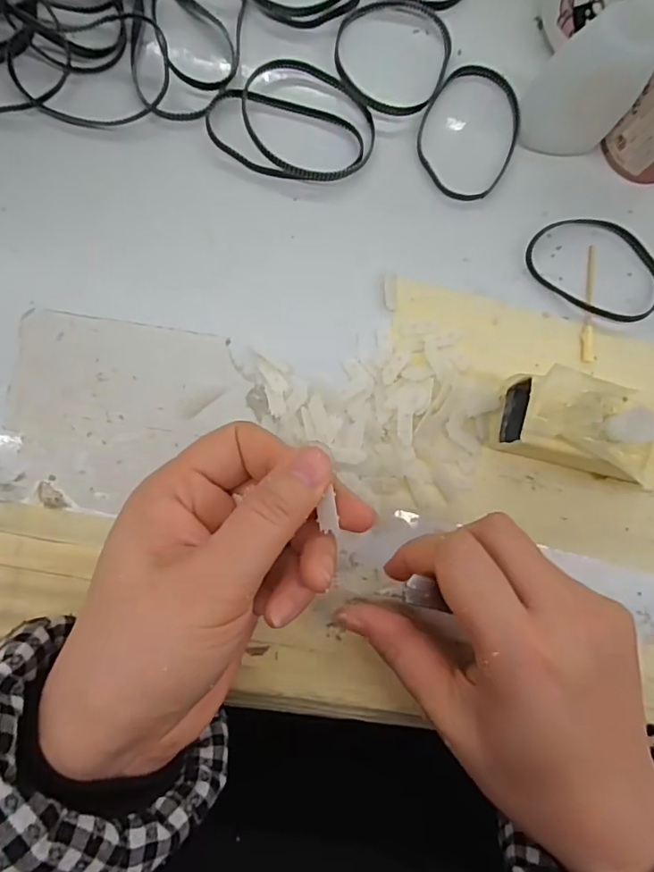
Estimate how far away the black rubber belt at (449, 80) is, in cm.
26.9
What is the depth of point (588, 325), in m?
0.267
